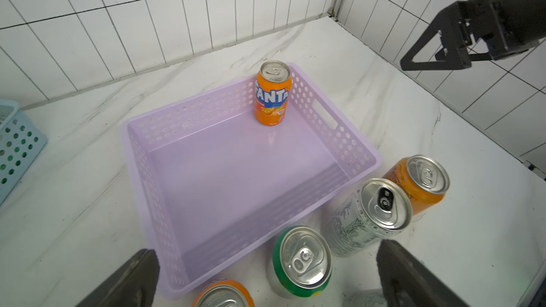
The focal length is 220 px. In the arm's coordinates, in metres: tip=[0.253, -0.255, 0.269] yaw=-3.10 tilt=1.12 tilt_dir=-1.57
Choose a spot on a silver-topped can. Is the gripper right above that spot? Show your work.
Silver-topped can: pixel (299, 264)
Going straight down, the gripper lands at: (242, 285)
Gap right in the image ≈ 0.057 m
Gap up in the image ≈ 0.017 m
Image right, in the arm's axes = (cos(yaw), sin(yaw)) = (cos(-3.10), sin(-3.10)) = (-0.999, -0.042)
Image up, in the arm's axes = (-sin(yaw), cos(yaw)) = (0.042, -0.999)
Move = gap right * image right + gap up * image up = 0.057 * (-0.999, -0.042) + 0.017 * (0.042, -0.999) = (-0.056, -0.019) m
Goal = tip + move = (0.253, -0.255) + (-0.056, -0.019) = (0.197, -0.274) m
Distance to move = sqrt((-0.056)^2 + (-0.019)^2) = 0.059 m
Lined up (within 0.02 m)? 0.059 >= 0.02, so no
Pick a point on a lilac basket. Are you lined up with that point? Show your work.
Lilac basket: pixel (229, 177)
Going straight down, the gripper lands at: (242, 285)
Gap right in the image ≈ -0.023 m
Gap up in the image ≈ 0.155 m
Image right, in the arm's axes = (cos(yaw), sin(yaw)) = (cos(-3.10), sin(-3.10)) = (-0.999, -0.042)
Image up, in the arm's axes = (-sin(yaw), cos(yaw)) = (0.042, -0.999)
Move = gap right * image right + gap up * image up = -0.023 * (-0.999, -0.042) + 0.155 * (0.042, -0.999) = (0.029, -0.154) m
Goal = tip + move = (0.253, -0.255) + (0.029, -0.154) = (0.282, -0.409) m
Distance to move = sqrt(0.029^2 + (-0.154)^2) = 0.157 m
Lined up (within 0.02 m)? 0.157 >= 0.02, so no
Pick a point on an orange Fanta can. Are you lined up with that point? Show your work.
Orange Fanta can: pixel (273, 86)
Going straight down, the gripper lands at: (242, 285)
Gap right in the image ≈ 0.046 m
Gap up in the image ≈ 0.263 m
Image right, in the arm's axes = (cos(yaw), sin(yaw)) = (cos(-3.10), sin(-3.10)) = (-0.999, -0.042)
Image up, in the arm's axes = (-sin(yaw), cos(yaw)) = (0.042, -0.999)
Move = gap right * image right + gap up * image up = 0.046 * (-0.999, -0.042) + 0.263 * (0.042, -0.999) = (-0.035, -0.265) m
Goal = tip + move = (0.253, -0.255) + (-0.035, -0.265) = (0.218, -0.520) m
Distance to move = sqrt((-0.035)^2 + (-0.265)^2) = 0.267 m
Lined up (within 0.02 m)? 0.267 >= 0.02, so no
